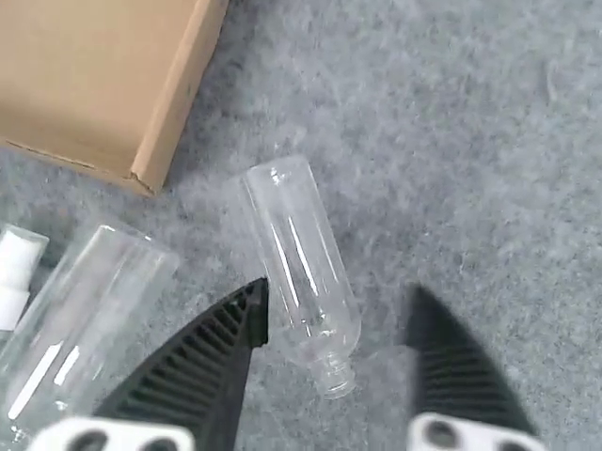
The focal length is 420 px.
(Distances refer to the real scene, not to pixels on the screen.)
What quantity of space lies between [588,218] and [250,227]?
0.714 feet

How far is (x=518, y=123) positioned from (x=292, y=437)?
0.756ft

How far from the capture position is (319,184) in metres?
0.236

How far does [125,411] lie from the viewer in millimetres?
81

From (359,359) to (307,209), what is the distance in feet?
0.286

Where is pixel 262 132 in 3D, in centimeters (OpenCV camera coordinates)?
(-2.6, -5.1, 23.1)

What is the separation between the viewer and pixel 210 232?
221mm

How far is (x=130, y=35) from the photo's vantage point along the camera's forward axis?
0.714 ft

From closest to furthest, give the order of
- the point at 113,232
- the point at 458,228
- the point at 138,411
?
the point at 138,411 → the point at 113,232 → the point at 458,228

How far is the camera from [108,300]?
20.8cm

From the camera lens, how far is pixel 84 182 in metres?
0.210

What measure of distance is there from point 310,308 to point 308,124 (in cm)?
10.2

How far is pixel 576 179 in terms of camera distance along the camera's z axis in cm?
27.6

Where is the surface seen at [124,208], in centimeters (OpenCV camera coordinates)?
(-9.3, -0.9, 21.3)

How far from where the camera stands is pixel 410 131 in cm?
25.1

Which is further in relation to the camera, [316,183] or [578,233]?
[578,233]

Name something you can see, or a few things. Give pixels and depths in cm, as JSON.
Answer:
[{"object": "small bottle", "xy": [299, 268], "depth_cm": 23.0}]

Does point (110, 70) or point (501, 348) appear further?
point (501, 348)
